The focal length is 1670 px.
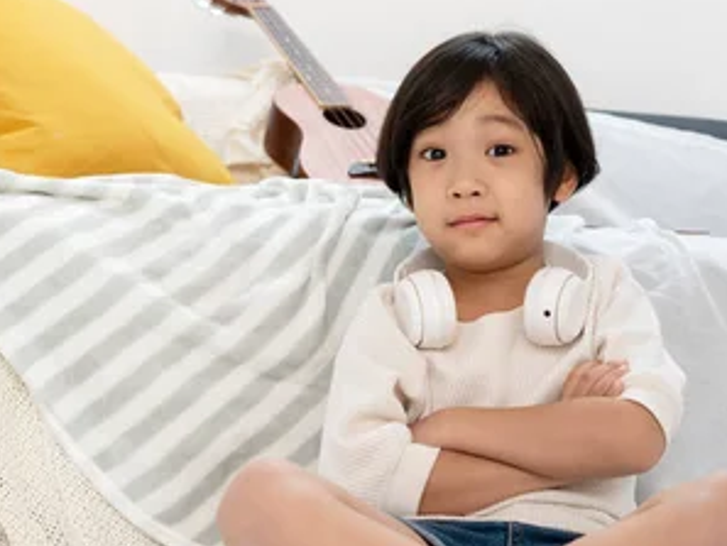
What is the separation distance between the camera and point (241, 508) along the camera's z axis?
1.20 metres

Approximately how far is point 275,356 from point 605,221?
731 millimetres

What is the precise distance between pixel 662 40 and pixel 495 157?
1.53 m

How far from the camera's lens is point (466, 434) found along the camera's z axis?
1322 millimetres

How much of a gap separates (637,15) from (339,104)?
889 millimetres

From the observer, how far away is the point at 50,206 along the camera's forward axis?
5.12 feet

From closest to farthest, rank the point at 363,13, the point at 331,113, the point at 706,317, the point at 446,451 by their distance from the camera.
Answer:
1. the point at 446,451
2. the point at 706,317
3. the point at 331,113
4. the point at 363,13

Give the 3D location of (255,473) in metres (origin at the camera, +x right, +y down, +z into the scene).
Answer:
(-0.08, 0.14, 1.20)

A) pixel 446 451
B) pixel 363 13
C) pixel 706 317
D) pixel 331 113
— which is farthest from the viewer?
pixel 363 13

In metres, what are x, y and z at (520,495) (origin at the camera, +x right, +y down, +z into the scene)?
(0.12, 0.18, 1.33)

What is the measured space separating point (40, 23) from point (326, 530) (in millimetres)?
1065

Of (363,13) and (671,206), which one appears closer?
(671,206)

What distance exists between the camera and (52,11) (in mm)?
2101

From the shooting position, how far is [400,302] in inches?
55.7

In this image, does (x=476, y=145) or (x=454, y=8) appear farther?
(x=454, y=8)

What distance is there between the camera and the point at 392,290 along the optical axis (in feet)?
4.76

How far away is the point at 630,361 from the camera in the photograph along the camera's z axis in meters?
1.37

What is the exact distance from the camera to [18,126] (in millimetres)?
1890

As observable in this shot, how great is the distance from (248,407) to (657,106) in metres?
1.55

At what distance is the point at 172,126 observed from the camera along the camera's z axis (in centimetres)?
202

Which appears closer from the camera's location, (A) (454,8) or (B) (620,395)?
(B) (620,395)

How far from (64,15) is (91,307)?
72cm

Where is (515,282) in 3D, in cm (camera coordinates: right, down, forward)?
(13, 1, 145)
